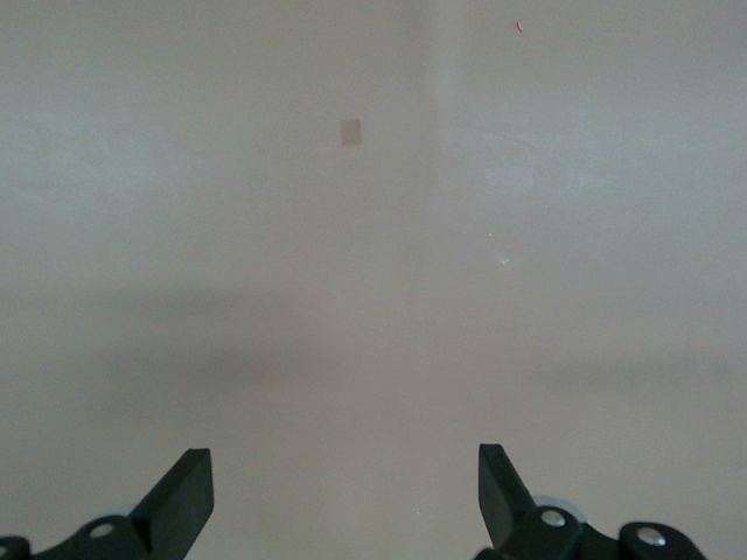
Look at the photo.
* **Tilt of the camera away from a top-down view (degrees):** 8 deg
